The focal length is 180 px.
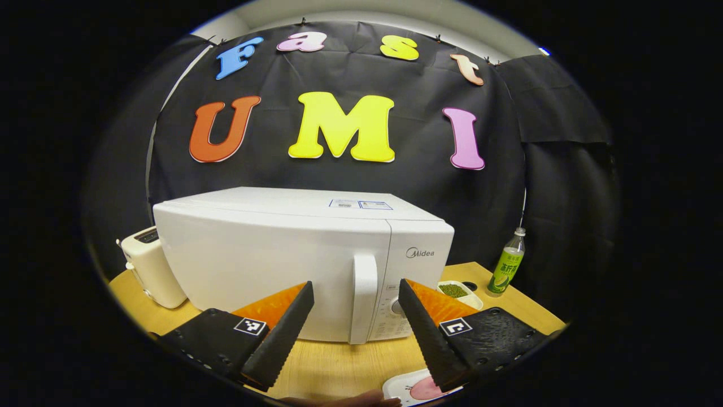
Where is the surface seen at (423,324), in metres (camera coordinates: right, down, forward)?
(0.037, 0.078, 0.080)

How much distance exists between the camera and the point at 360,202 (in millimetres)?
269

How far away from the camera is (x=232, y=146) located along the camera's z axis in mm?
476

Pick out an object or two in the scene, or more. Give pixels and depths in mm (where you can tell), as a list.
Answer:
- light wooden tabletop [339, 367]
- microwave [271, 254]: 154 mm
- plate [414, 389]
- green-labelled clear plastic bottle [506, 265]
- cream plastic toaster [149, 275]

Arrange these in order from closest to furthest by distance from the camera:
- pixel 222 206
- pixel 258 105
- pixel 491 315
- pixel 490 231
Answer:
pixel 491 315, pixel 222 206, pixel 258 105, pixel 490 231

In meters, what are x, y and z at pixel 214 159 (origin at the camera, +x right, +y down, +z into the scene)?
(-0.515, -0.191, 0.467)

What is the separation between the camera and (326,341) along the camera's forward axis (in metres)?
0.202

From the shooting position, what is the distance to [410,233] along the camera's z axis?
6.25 inches

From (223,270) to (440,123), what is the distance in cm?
75.1

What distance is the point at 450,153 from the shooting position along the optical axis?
57.1 centimetres

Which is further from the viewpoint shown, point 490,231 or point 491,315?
point 490,231

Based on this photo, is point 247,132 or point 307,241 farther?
point 247,132

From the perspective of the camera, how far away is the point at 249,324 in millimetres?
63

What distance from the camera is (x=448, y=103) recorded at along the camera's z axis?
55.3 cm

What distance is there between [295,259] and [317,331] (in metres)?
0.141

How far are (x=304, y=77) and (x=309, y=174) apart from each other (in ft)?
1.426

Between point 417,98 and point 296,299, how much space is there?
74.2cm

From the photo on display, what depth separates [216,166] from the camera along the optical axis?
0.475 m
